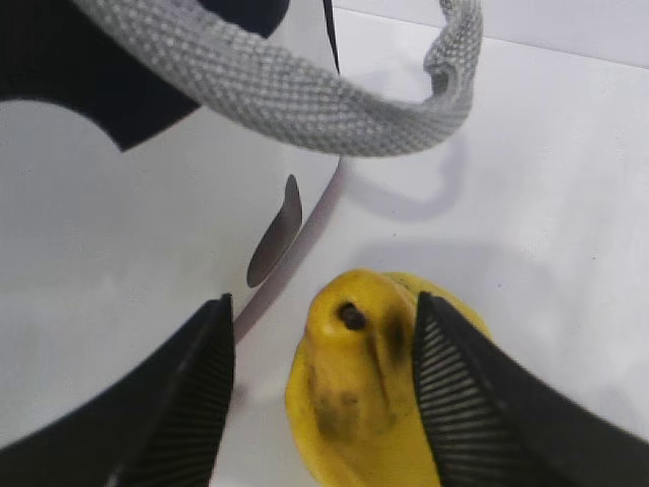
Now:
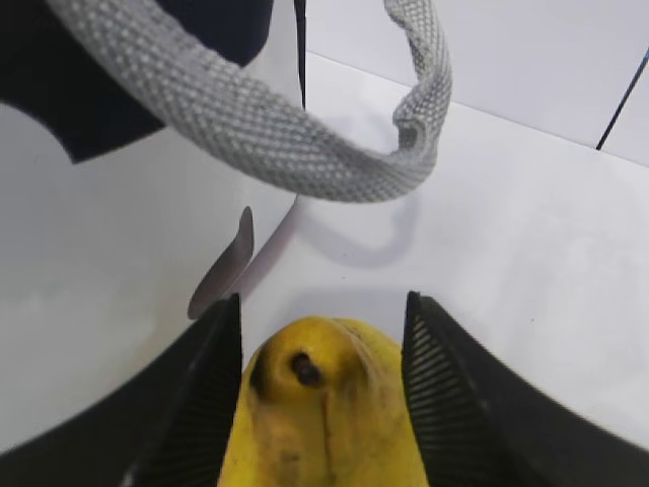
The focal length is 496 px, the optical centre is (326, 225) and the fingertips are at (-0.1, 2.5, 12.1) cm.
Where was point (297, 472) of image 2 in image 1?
[358, 413]
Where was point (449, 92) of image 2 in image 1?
[480, 30]
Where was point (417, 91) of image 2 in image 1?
[446, 34]
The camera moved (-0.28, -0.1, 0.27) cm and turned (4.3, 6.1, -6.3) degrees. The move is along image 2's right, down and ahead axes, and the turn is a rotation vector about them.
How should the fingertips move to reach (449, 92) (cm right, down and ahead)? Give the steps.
Match in image 1: (480, 30)
Lens distortion: small, but there's too little parallax to triangulate reliably
Depth by eye: about 13.7 cm
Right of the camera = (x - centre x) * depth / focal length = (449 - 326) * 13.7 / 496 = 3.4 cm
Down from the camera = (y - centre y) * depth / focal length = (92 - 225) * 13.7 / 496 = -3.7 cm
Offset = (right, down, depth) - fingertips = (3.4, -3.7, 13.7) - (-0.1, 2.5, 12.1) = (3.5, -6.2, 1.6) cm
Would closing now pinch that exact spot? no
